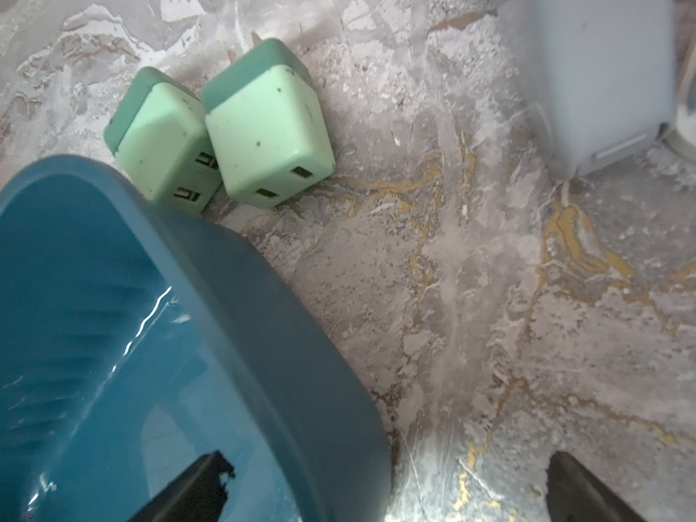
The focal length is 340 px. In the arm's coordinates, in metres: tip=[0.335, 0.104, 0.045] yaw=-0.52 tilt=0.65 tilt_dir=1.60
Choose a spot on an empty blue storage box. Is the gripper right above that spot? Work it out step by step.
Empty blue storage box: at (75, 322)
Going straight down, the gripper lands at: (424, 436)
Error right in the picture ≈ -0.152 m
Error up in the picture ≈ 0.035 m
Picture right, in the arm's axes = (cos(yaw), sin(yaw)) = (cos(-0.52), sin(-0.52)) = (0.868, -0.497)
Picture up, in the arm's axes = (-sin(yaw), cos(yaw)) = (0.497, 0.868)
Move = error right * picture right + error up * picture up = -0.152 * (0.868, -0.497) + 0.035 * (0.497, 0.868) = (-0.115, 0.106) m
Goal = tip + move = (0.335, 0.104) + (-0.115, 0.106) = (0.220, 0.210) m
Distance to move = sqrt((-0.115)^2 + 0.106^2) = 0.156 m
Lined up (within 0.02 m)? 0.156 >= 0.02, so no
